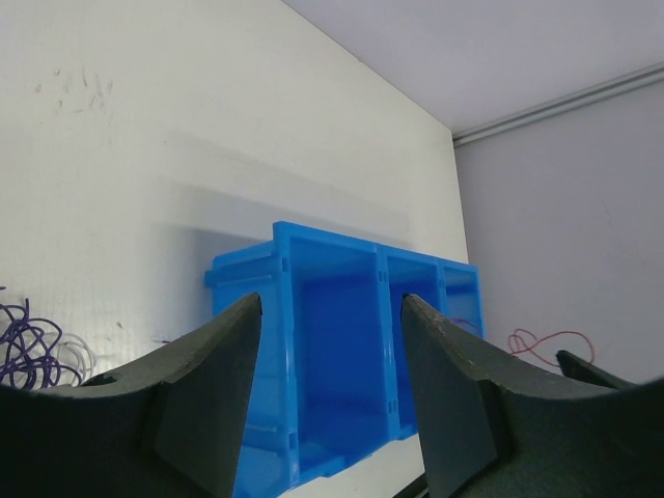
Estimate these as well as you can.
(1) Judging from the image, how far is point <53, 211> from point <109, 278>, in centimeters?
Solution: My estimate is 6.5 centimeters.
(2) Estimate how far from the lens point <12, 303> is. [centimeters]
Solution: The depth is 27.5 centimeters.
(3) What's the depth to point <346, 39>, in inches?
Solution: The depth is 25.7 inches.
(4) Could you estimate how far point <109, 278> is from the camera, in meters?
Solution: About 0.328 meters.
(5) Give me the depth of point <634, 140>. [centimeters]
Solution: Maybe 82.9 centimeters.
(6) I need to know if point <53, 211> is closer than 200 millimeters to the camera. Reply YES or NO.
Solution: NO
